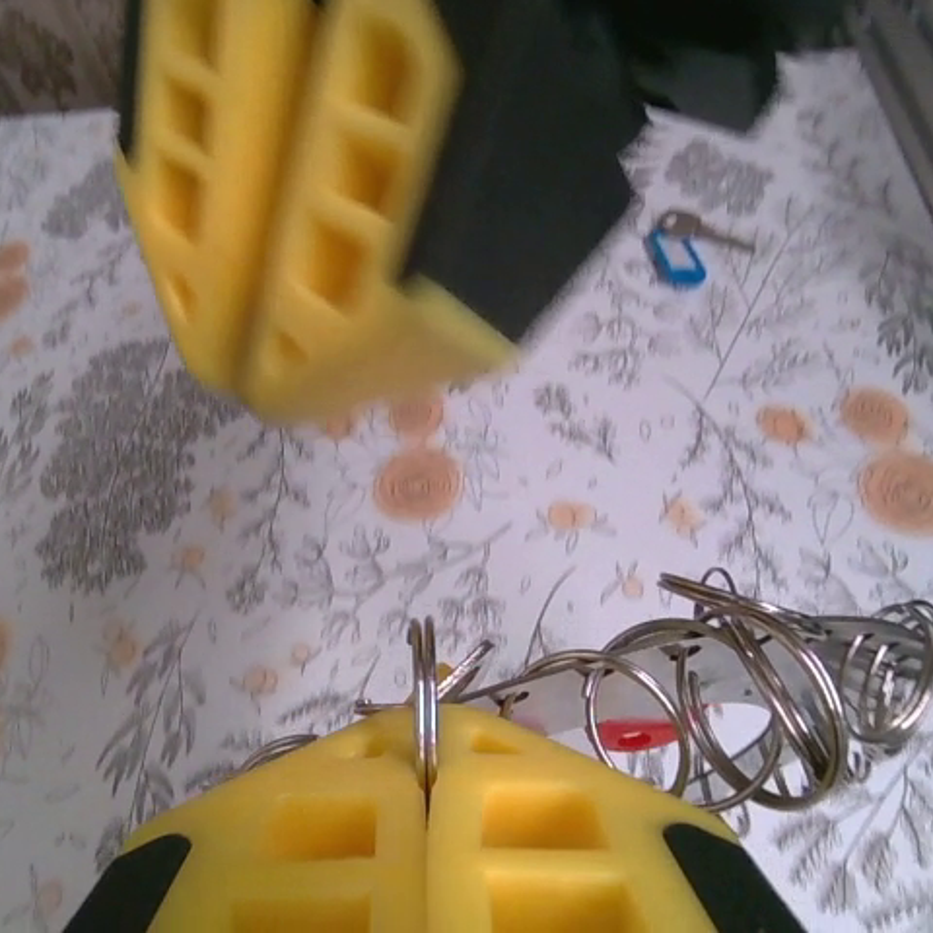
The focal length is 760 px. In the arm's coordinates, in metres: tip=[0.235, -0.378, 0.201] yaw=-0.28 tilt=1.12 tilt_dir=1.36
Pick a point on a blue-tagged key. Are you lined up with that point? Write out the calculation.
Blue-tagged key: at (679, 263)
Spot straight below the gripper: (515, 931)
Gap right in the image ≈ 0.115 m
Gap up in the image ≈ 0.296 m
Image right, in the arm's axes = (cos(yaw), sin(yaw)) = (cos(-0.28), sin(-0.28)) = (0.961, -0.276)
Image up, in the arm's axes = (-sin(yaw), cos(yaw)) = (0.276, 0.961)
Move = gap right × image right + gap up × image up = 0.115 × (0.961, -0.276) + 0.296 × (0.276, 0.961) = (0.192, 0.253) m
New position = tip + move = (0.235, -0.378) + (0.192, 0.253) = (0.427, -0.125) m
Distance to move = √(0.192² + 0.253²) = 0.318 m
Lined up (within 0.02 m)? 0.318 ≥ 0.02, so no
